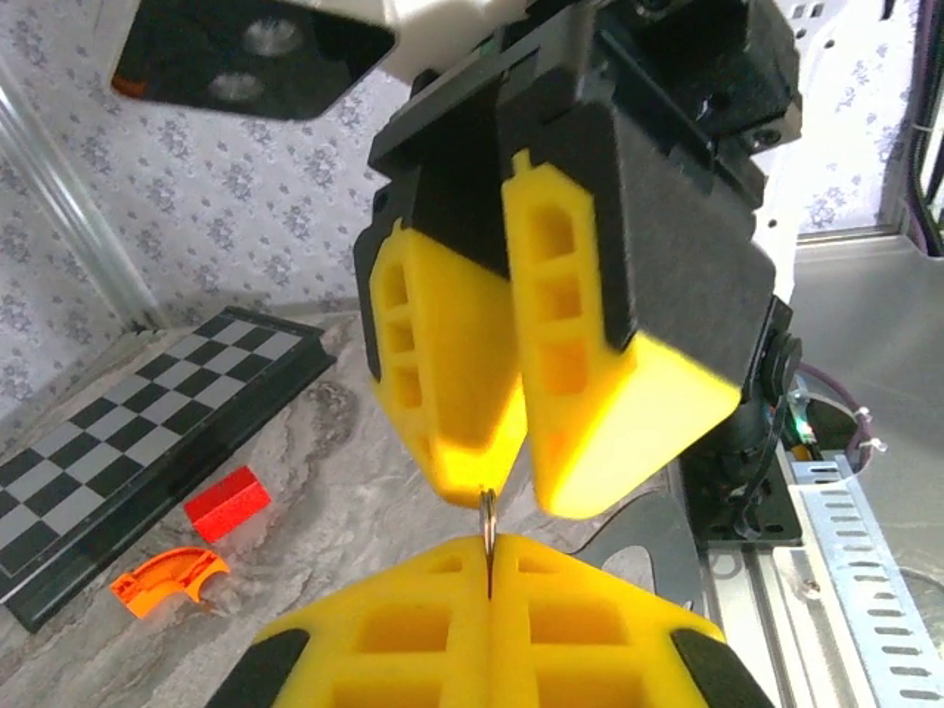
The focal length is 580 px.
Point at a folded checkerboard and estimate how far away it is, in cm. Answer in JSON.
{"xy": [133, 441], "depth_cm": 54.6}
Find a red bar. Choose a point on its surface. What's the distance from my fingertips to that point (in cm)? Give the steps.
Where the fingertips would meet: pixel (487, 572), depth: about 9.3 cm
Red bar: pixel (224, 502), depth: about 47.6 cm
Ahead = object depth - fingertip depth = 47.6 - 9.3 = 38.3 cm
Right of the fingertips: about -21.2 cm
Down from the fingertips: about 8.7 cm
Distance = sqrt(ahead^2 + right^2 + down^2) = sqrt(38.3^2 + (-21.2)^2 + 8.7^2) = 44.6 cm
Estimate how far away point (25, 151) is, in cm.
71.5
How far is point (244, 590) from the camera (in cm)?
43.8
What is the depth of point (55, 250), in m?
0.77
